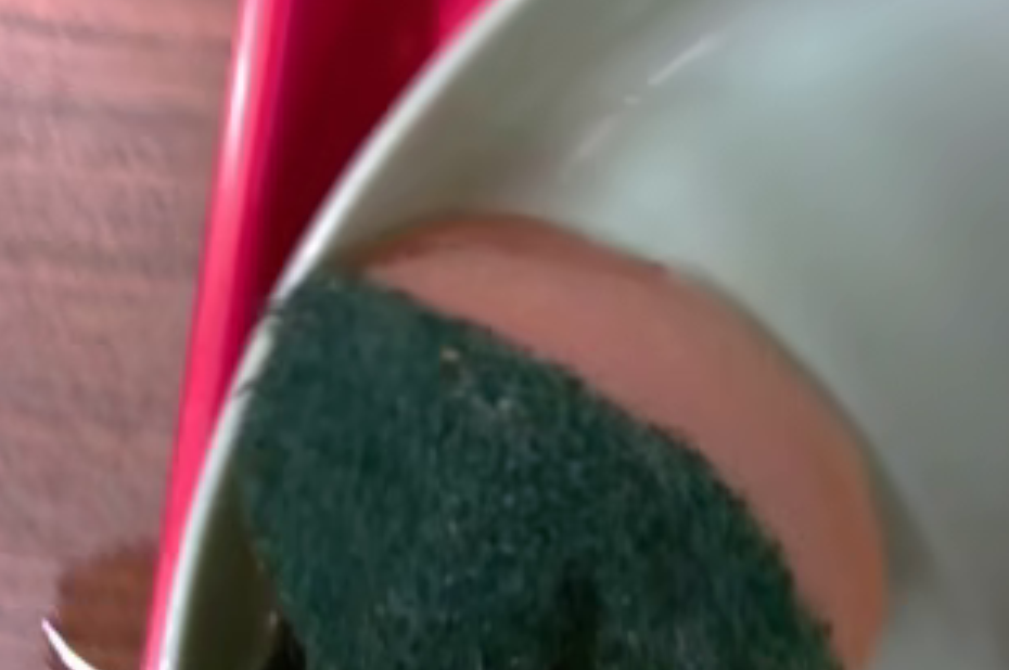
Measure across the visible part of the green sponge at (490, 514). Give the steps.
Actual span ≈ 3.2 cm
Opposite edges: (265, 563), (708, 468)
Span in pixels = √((708 - 265)² + (563 - 468)²) = 453 px
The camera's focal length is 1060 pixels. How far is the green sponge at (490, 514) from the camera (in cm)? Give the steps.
Depth = focal length · actual span / span in pixels = 1060 · 3.2 / 453 = 7.5 cm
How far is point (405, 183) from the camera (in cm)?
8.4
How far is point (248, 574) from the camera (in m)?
0.079
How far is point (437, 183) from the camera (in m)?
0.086
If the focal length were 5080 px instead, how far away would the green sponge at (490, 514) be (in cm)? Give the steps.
Depth = focal length · actual span / span in pixels = 5080 · 3.2 / 453 = 35.9 cm
